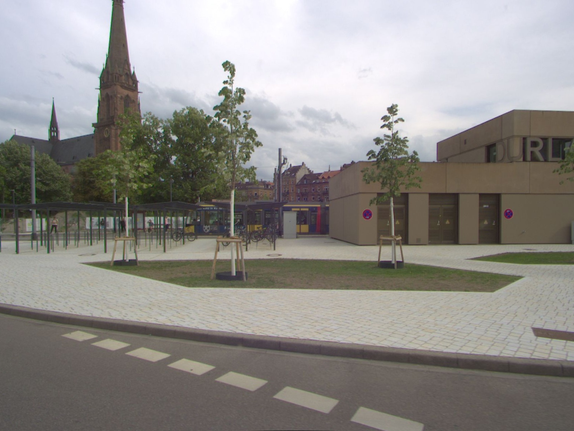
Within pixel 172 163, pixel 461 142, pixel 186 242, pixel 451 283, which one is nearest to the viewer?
pixel 451 283

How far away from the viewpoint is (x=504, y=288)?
836cm

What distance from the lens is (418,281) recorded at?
31.5 ft

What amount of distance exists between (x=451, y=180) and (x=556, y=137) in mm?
6813

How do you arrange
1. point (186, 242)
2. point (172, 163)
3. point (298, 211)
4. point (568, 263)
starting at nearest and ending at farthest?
1. point (568, 263)
2. point (186, 242)
3. point (298, 211)
4. point (172, 163)

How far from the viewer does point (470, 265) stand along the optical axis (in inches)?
496

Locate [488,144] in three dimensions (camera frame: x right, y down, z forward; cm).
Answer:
(1298, -436, 2263)

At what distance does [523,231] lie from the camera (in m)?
20.2

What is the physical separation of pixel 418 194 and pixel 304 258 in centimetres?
824

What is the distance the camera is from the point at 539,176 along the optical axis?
20316 mm

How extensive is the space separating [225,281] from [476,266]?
896 cm

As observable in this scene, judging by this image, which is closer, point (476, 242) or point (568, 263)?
point (568, 263)

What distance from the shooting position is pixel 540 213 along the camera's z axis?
66.6 ft

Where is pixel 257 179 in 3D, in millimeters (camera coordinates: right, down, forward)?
(-917, -1044, 10838)

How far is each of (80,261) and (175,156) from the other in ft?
178

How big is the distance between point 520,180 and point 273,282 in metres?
18.1

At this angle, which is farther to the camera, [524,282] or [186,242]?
[186,242]

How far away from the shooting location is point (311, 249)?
1870 cm

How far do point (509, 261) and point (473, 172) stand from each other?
7.31m

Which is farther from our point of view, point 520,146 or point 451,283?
point 520,146

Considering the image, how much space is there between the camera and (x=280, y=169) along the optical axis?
94.4ft

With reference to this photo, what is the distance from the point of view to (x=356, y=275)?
1105 centimetres

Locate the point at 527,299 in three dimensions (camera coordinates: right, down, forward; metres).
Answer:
(4.92, 1.64, 7.10)
